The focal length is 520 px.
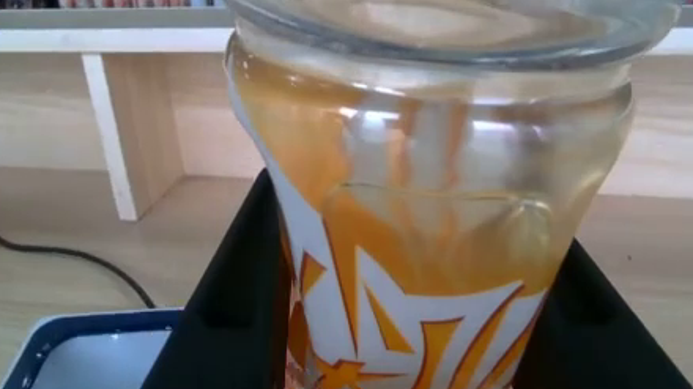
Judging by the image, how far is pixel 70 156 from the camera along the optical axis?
0.529 meters

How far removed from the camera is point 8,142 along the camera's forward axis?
1.763 feet

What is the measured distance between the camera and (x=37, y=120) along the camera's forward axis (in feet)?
1.711

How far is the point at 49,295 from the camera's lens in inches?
12.56

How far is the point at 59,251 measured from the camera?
362 mm

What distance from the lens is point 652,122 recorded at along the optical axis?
0.425 meters

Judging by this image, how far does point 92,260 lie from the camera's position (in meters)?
0.353

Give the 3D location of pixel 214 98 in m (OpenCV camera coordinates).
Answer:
(-0.120, -0.088, 0.477)

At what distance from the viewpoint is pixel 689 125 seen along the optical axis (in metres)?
0.420

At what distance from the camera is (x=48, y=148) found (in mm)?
530
